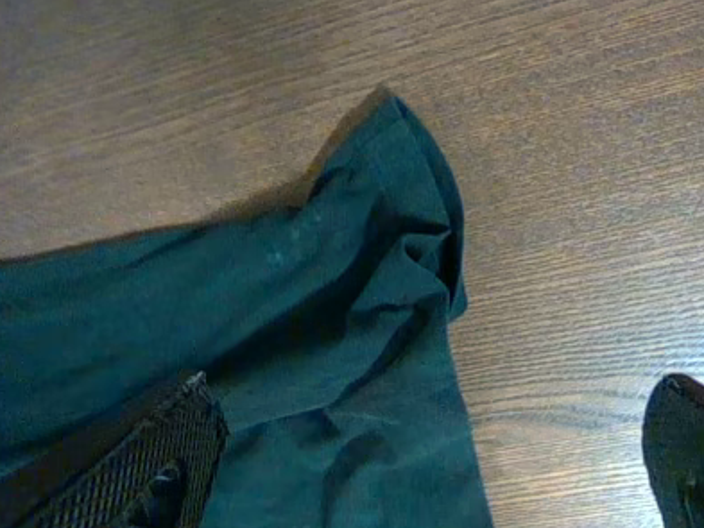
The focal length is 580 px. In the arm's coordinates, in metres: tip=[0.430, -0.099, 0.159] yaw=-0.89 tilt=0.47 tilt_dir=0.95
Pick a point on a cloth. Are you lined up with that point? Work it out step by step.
Cloth: at (298, 301)
Spot straight below the gripper: (482, 333)
Offset right in the picture ≈ -0.085 m
Offset up in the picture ≈ 0.012 m
Picture right, in the arm's axes = (cos(yaw), sin(yaw)) = (cos(-0.89), sin(-0.89)) = (0.629, -0.777)
Picture up, in the arm's axes = (-sin(yaw), cos(yaw)) = (0.777, 0.629)
Move = offset right × picture right + offset up × picture up = -0.085 × (0.629, -0.777) + 0.012 × (0.777, 0.629) = (-0.044, 0.074) m
Target = tip + move = (0.430, -0.099) + (-0.044, 0.074) = (0.386, -0.025) m
Length of the move = √((-0.044)² + 0.074²) = 0.086 m
Lined up (within 0.02 m)? 0.086 ≥ 0.02, so no
